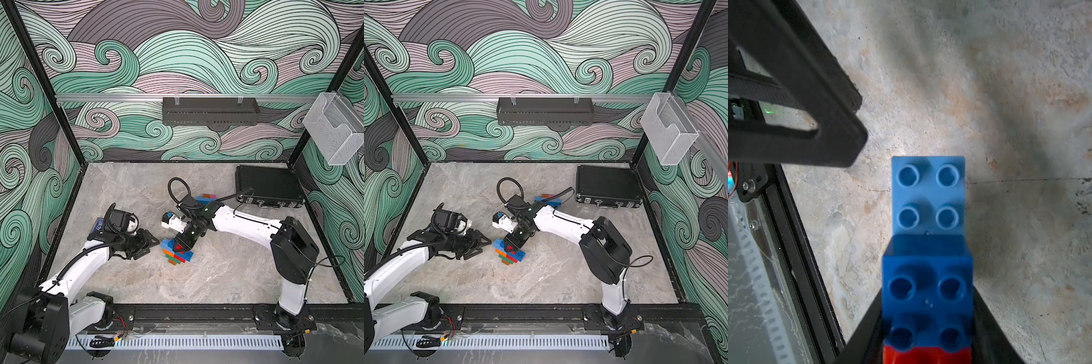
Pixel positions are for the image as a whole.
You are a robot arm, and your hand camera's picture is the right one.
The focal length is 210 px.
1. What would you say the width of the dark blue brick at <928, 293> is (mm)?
About 32 millimetres
